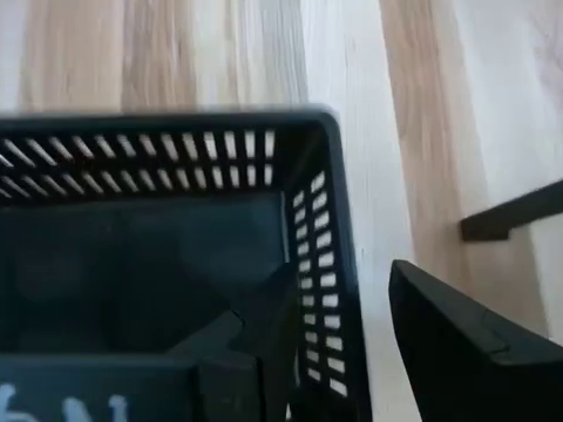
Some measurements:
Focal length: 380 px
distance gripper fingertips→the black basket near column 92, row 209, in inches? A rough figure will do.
Approximately 5in

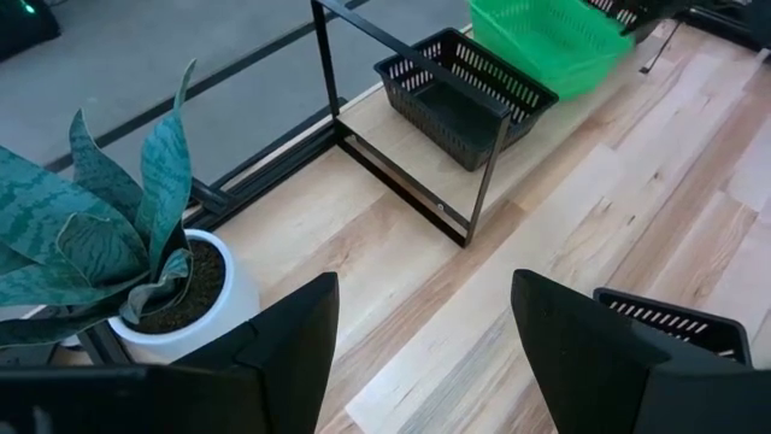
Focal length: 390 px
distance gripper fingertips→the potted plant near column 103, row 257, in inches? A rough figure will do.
Approximately 8in

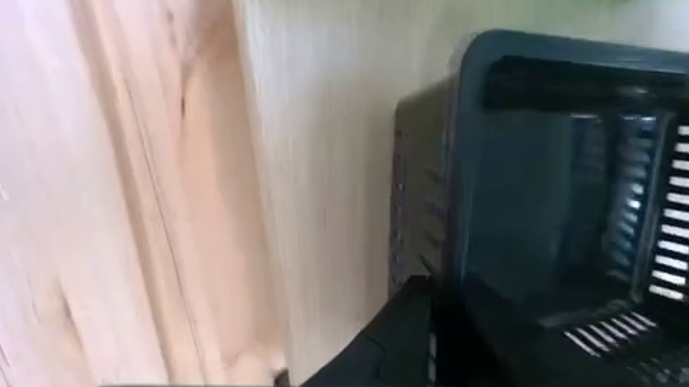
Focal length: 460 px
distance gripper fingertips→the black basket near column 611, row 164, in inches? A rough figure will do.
Approximately 5in

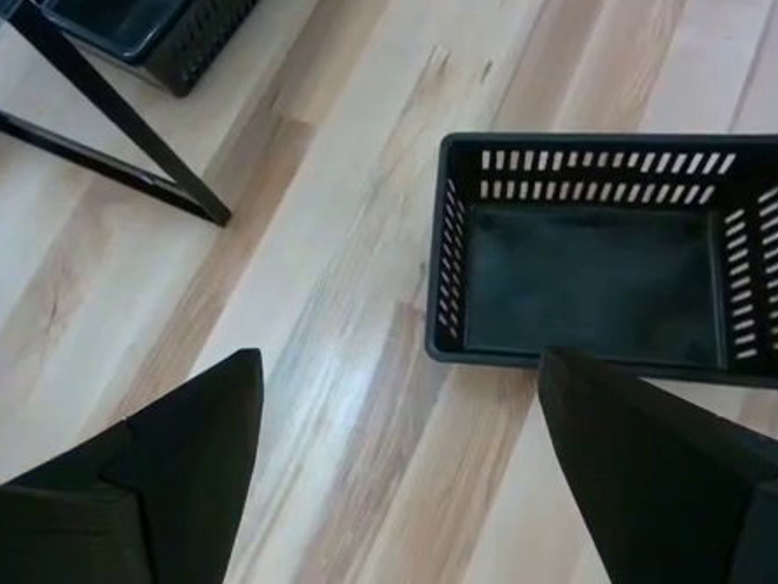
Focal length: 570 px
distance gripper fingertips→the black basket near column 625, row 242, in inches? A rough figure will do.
Approximately 9in

